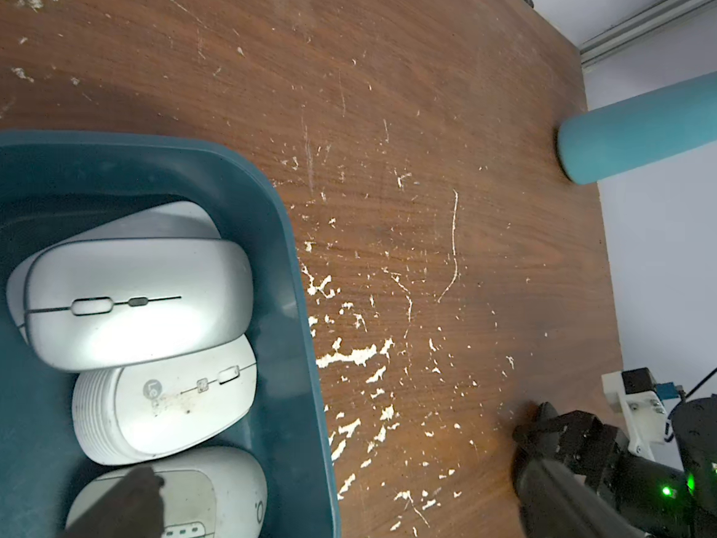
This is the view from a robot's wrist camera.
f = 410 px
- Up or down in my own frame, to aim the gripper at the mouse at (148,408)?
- down
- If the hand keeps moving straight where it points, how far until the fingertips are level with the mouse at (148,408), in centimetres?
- 8.8 cm
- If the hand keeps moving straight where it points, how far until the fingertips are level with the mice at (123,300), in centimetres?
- 9.9 cm
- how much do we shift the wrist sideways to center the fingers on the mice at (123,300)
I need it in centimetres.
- left by 9.7 cm
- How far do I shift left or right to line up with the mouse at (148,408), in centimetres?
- left by 9.2 cm
